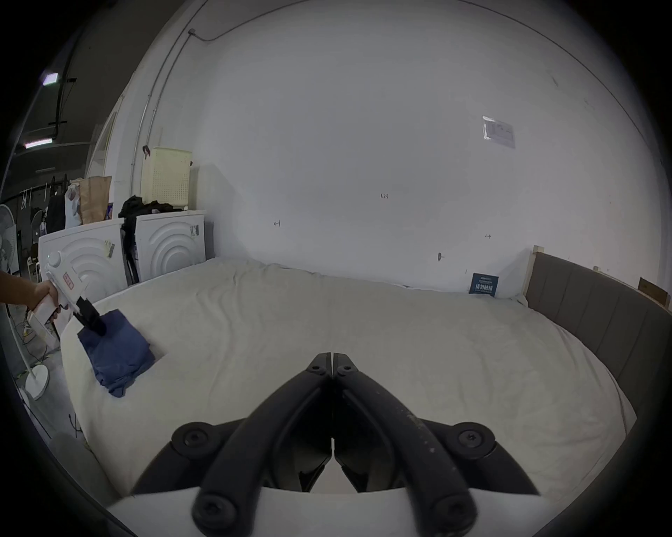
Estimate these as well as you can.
Could you work out the distance between the spot at (320,348) and the spot at (191,365), in cm? Just the number. -> 32
Could you estimate how far the spot at (191,365) is from the camera, in cm? Just the number. -> 34
At what distance from the camera does the spot at (403,169) appear, in cm? Just the number. -> 93
The spot at (331,209) closer than 84 centimetres to the lens? Reply YES or NO. -> NO
I want to know how far the spot at (181,209) is from the camera. Report lengths in cm. Just the number. -> 109
What's nearer the camera in this picture, the spot at (320,348) or the spot at (282,199)? -> spot at (320,348)
